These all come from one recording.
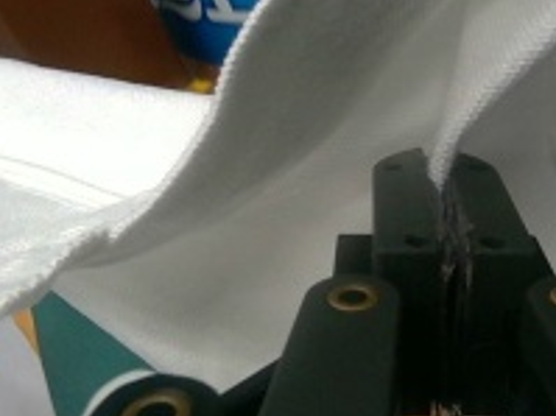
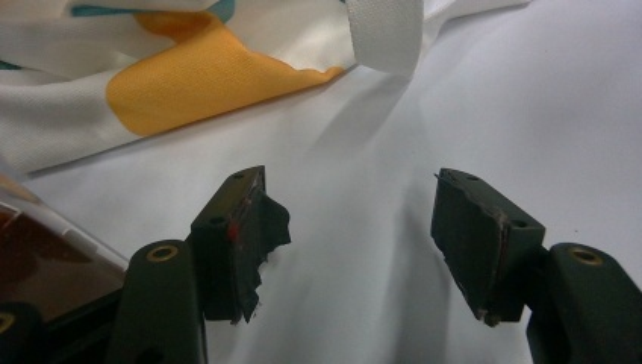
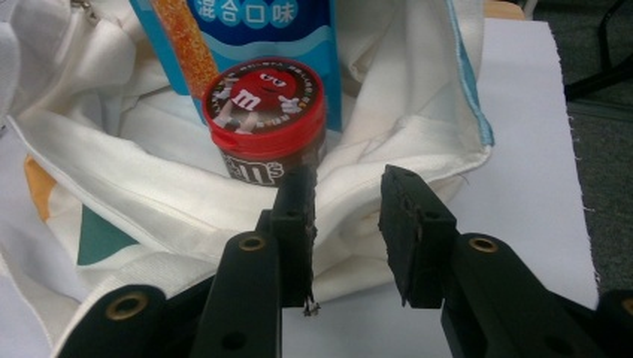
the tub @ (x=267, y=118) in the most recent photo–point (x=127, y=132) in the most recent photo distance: 17.2 cm.
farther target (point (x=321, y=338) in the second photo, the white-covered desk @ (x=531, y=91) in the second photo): The white-covered desk @ (x=531, y=91) in the second photo.
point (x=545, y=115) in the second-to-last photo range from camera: 14.7 cm.
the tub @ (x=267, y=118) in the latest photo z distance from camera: 15.5 cm.
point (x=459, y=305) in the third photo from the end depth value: 7.9 cm.
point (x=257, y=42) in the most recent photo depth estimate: 18.0 cm.
